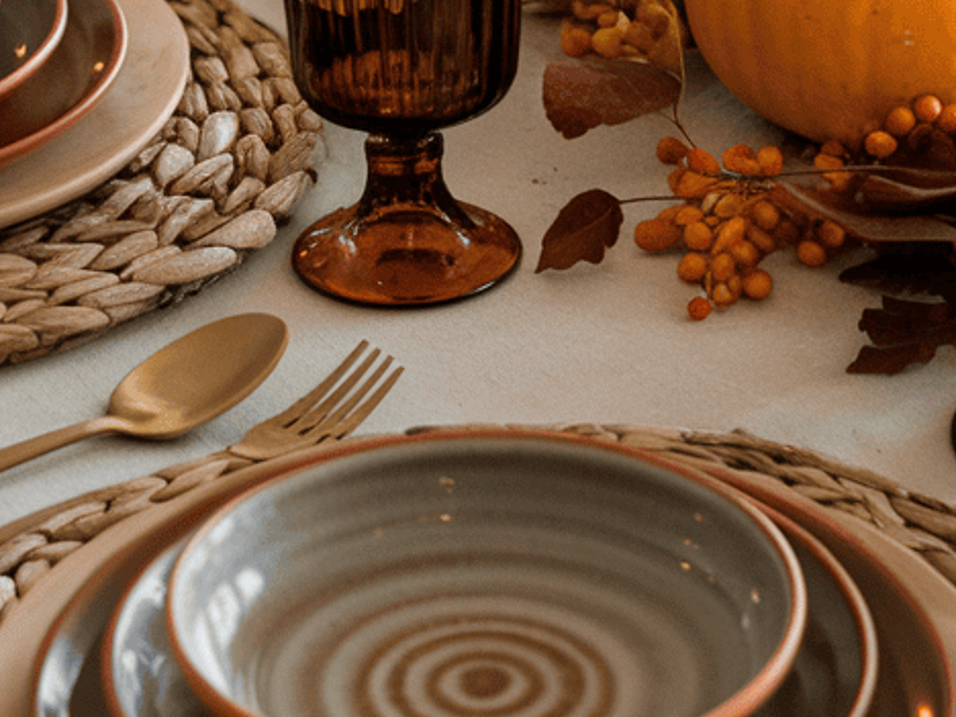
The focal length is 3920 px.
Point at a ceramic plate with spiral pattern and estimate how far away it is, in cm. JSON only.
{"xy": [485, 617], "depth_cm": 100.5}
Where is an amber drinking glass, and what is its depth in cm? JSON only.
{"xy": [403, 5], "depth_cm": 117.2}
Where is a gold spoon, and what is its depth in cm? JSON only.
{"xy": [131, 411], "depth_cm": 115.4}
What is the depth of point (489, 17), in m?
1.182
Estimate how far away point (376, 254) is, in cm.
123.4
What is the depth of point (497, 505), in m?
1.030
